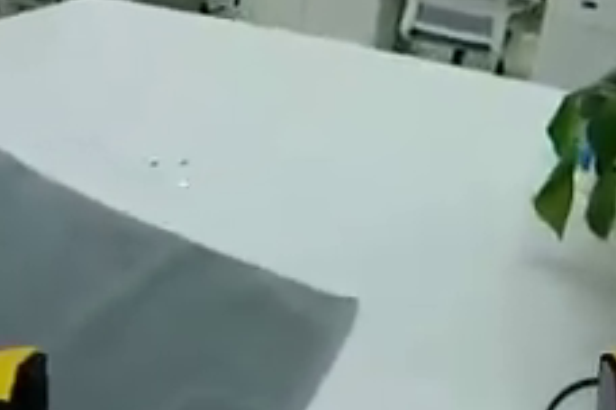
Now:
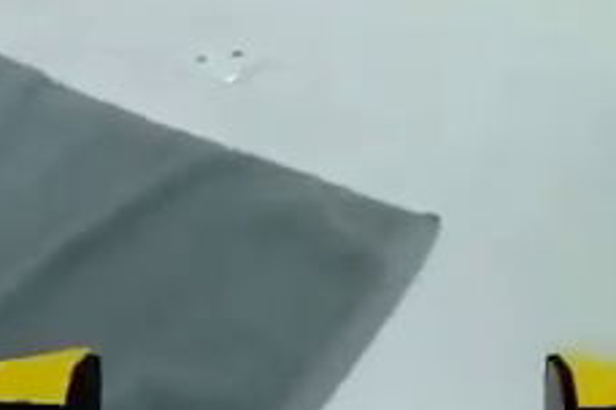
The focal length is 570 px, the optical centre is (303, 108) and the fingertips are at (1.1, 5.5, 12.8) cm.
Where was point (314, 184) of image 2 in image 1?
[261, 273]
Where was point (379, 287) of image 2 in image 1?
[314, 358]
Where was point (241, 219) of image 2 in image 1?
[213, 300]
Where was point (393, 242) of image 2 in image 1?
[323, 321]
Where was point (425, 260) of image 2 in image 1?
[347, 336]
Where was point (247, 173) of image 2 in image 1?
[209, 264]
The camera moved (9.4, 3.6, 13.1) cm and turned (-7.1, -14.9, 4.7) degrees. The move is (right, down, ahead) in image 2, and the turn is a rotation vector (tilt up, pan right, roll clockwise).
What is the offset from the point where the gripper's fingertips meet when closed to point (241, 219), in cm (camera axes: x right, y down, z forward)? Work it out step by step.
Same point in image 1: (213, 300)
Lens distortion: small
Corrected for the turn = (213, 300) rotated by (7.1, 14.9, -4.7) degrees = (375, 224)
Disparity in x = 375 - 241 = 134 px
Pixels from centre = 375 - 303 = 72 px
Depth = (focal length * move right - pixels from centre * move ahead) / disparity = (570 * 9.4 - 72 * 13.1) / 134 = (5358 - 943.2) / 134 = 4414.8 / 134 = 32.9 cm
Right of the camera ≈ -3.6 cm
Down from the camera ≈ 6.6 cm
From the fingertips = (right, down, depth) - fingertips = (-3.6, 6.6, 32.9) - (1.1, 5.5, 12.8) = (-4.7, 1.1, 20.1) cm
Would closing now pinch that exact spot? no
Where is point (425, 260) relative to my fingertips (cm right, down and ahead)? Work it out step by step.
Same point in image 1: (347, 336)
Lens distortion: noticeable, but triangulation still works here
Corrected for the turn = (347, 336) rotated by (7.1, 14.9, -4.7) degrees = (514, 258)
Disparity in x = 514 - 425 = 89 px
Pixels from centre = 514 - 303 = 211 px
Depth = (focal length * move right - pixels from centre * move ahead) / disparity = (570 * 9.4 - 211 * 13.1) / 89 = (5358 - 2764.1) / 89 = 2593.9 / 89 = 29.1 cm
Right of the camera ≈ 6.5 cm
Down from the camera ≈ 8.1 cm
From the fingertips = (right, down, depth) - fingertips = (6.5, 8.1, 29.1) - (1.1, 5.5, 12.8) = (5.4, 2.6, 16.3) cm
Would closing now pinch that exact spot? no
